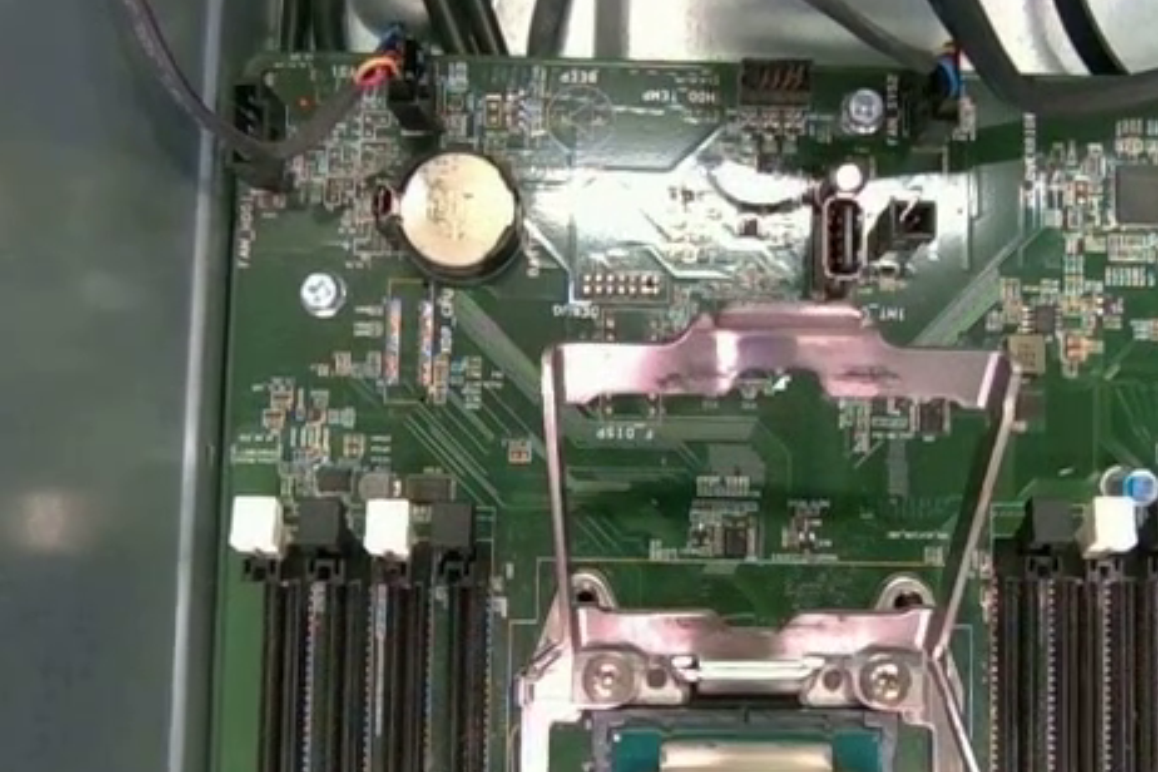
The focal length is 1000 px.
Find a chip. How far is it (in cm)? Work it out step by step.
Location: (1144, 184)
Opposite edges: (1145, 164), (1145, 226)
Size in the image = 226 - 164 = 62 px
Real size ~ 1.2 cm
Distance from the camera = focal length * real size / size in the image = 1000 * 1.2 / 62 = 19.4 cm
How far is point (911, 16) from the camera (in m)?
0.195
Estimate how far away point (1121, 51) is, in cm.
19.6
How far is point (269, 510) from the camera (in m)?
0.154
